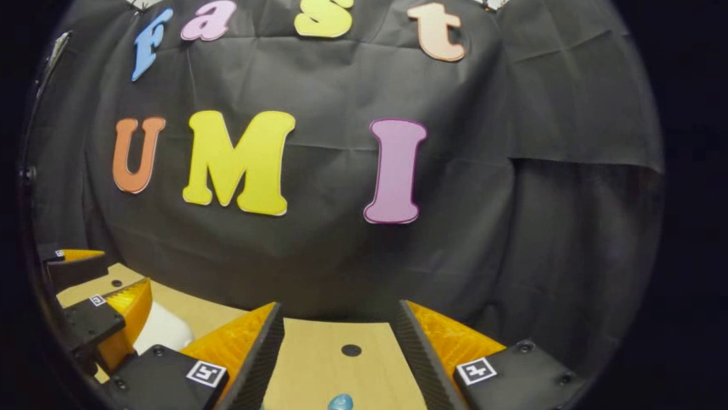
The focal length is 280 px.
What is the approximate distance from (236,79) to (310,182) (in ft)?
1.427

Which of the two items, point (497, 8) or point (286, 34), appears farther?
point (497, 8)

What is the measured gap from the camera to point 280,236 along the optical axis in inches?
27.57

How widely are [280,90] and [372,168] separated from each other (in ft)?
1.232

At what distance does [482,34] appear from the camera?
779 millimetres

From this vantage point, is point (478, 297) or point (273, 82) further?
point (478, 297)

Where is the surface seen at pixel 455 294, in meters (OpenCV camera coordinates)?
(0.315, 0.350, 0.834)

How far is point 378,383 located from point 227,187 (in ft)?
2.322

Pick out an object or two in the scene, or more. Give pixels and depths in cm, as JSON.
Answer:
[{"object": "suitcase", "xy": [161, 328], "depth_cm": 45.9}]

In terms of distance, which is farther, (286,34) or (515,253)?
(515,253)

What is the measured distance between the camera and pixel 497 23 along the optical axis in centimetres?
80.1

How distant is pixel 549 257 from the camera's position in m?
0.706

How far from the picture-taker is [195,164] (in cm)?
65.9

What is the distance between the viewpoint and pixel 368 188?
0.717m

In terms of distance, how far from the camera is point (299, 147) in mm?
694

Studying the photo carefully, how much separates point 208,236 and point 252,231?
146 millimetres

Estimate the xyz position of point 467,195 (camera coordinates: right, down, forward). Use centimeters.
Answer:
(33.4, -3.1, 81.1)

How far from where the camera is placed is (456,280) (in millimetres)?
826
